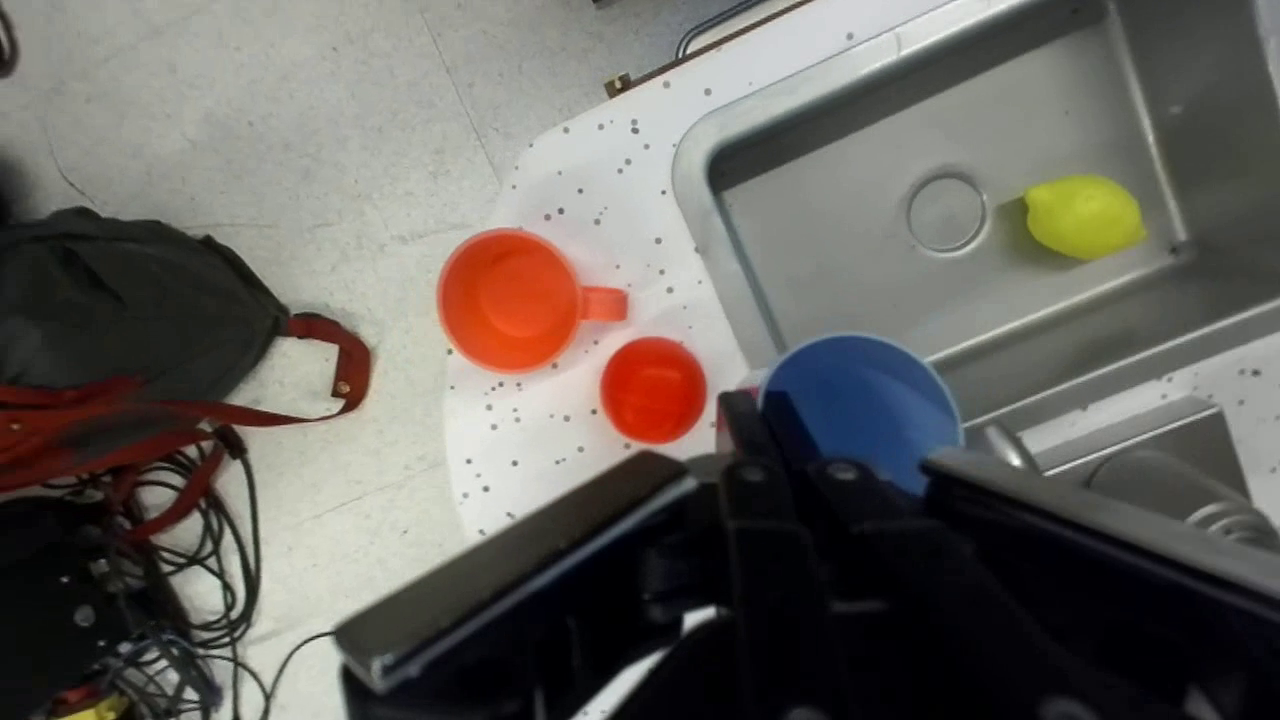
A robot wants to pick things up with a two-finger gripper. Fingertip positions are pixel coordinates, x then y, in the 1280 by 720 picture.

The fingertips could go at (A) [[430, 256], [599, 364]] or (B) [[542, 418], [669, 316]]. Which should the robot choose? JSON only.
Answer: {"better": "A", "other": "misses"}

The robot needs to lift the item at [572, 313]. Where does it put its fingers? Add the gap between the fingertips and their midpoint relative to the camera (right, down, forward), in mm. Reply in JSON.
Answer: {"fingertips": [[489, 206], [580, 371]], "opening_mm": 81, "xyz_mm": [-45, -31, 320]}

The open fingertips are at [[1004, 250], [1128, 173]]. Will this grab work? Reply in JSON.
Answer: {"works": true}

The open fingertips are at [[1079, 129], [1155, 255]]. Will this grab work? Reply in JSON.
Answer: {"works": false, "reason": "slips"}

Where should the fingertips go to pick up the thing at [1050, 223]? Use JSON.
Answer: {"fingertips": [[1063, 277], [1073, 154]]}

